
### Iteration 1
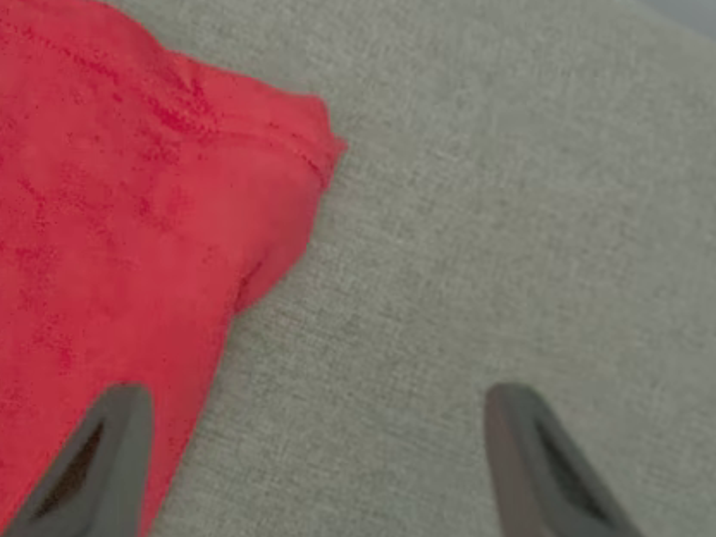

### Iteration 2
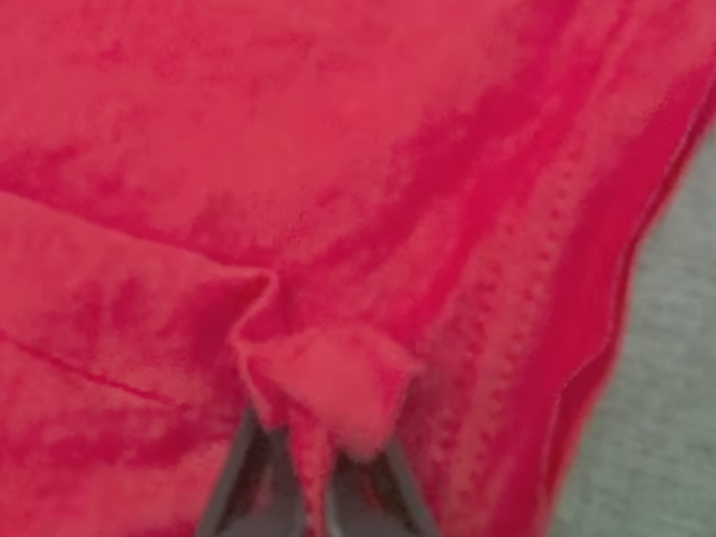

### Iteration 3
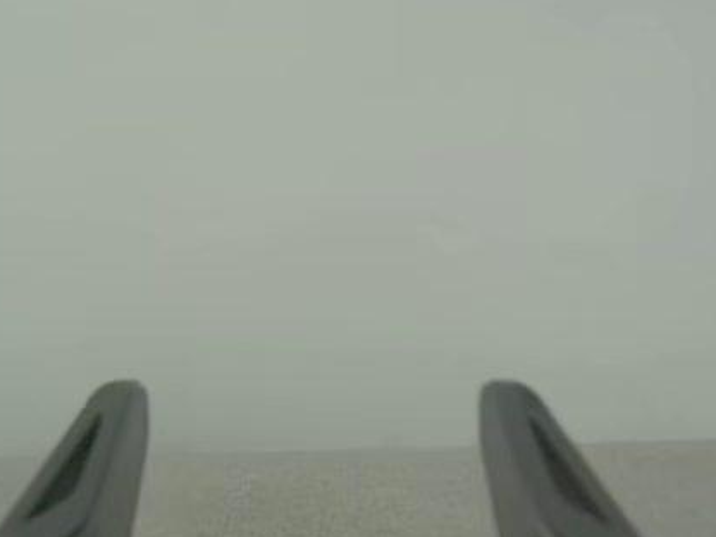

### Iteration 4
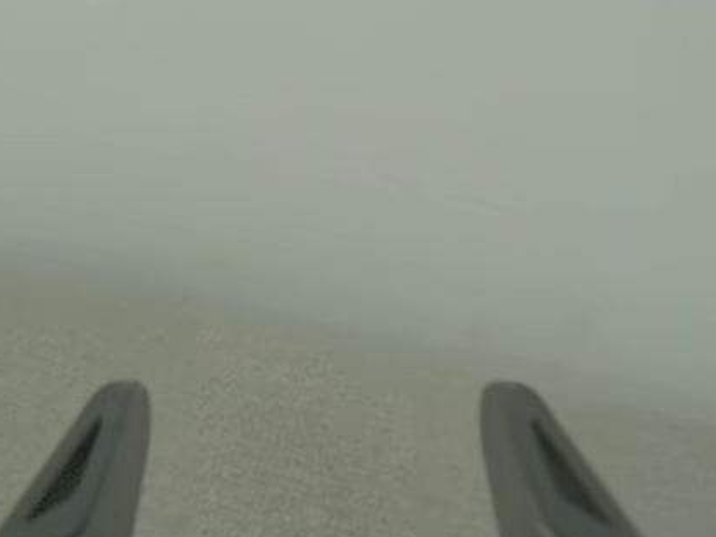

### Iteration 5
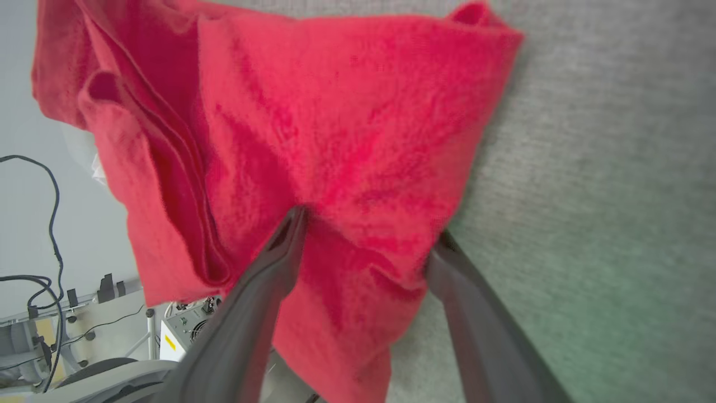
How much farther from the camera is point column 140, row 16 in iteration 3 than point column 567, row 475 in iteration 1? 51 centimeters
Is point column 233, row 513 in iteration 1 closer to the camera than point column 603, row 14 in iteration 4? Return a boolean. True
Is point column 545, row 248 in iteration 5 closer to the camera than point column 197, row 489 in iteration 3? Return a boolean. True
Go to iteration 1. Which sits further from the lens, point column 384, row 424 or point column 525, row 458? Point column 384, row 424
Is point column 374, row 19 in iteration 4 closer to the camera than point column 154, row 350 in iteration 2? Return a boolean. False
